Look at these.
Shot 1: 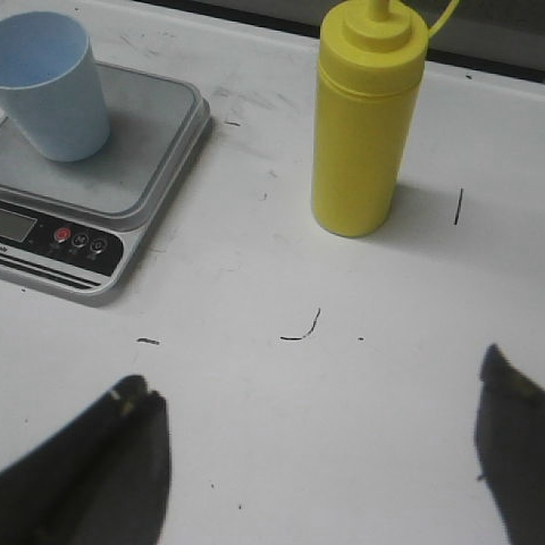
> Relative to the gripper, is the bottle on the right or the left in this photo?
Right
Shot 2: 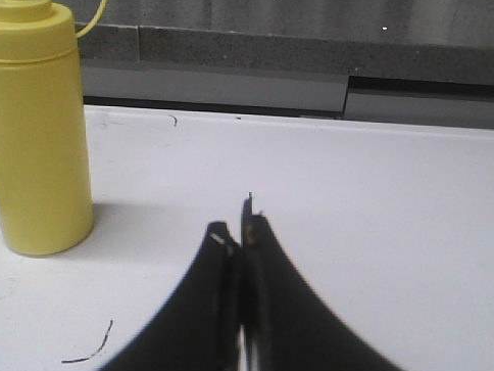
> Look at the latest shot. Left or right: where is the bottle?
Left
